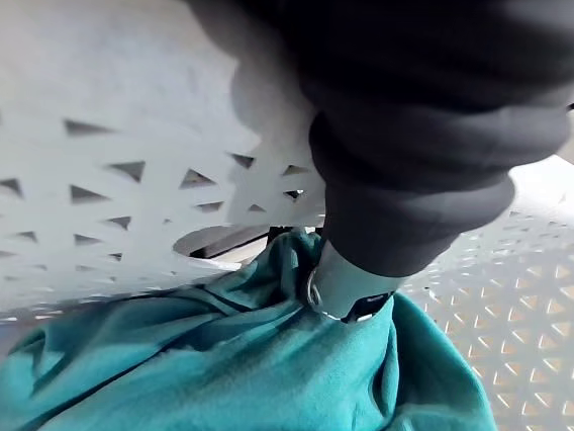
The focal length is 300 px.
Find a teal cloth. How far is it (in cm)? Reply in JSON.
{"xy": [228, 377], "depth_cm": 9.2}
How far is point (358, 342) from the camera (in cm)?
9.6
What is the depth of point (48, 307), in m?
0.13
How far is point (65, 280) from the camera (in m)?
0.11
